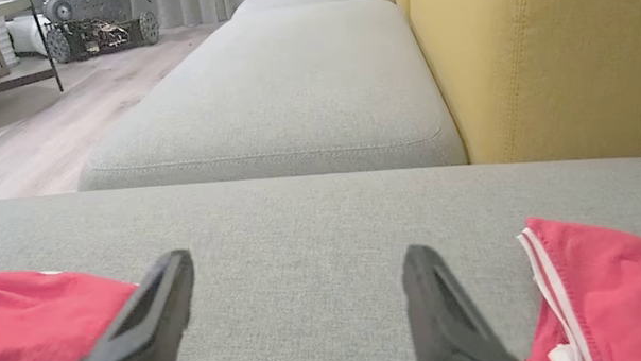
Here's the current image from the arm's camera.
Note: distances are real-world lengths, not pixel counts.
Measure how far the spot at pixel (637, 182) and the spot at pixel (621, 82) are from each other. Answer: Roughly 6.2 inches.
Please tell me the depth of the spot at pixel (152, 18) as seen from the camera. Answer: Roughly 135.3 inches.
How far does the camera sit from the spot at pixel (621, 82)? Answer: Roughly 22.6 inches.
Please report how much more distance separates the camera from the spot at pixel (15, 92) than from the spot at pixel (512, 118). Answer: Roughly 80.6 inches.
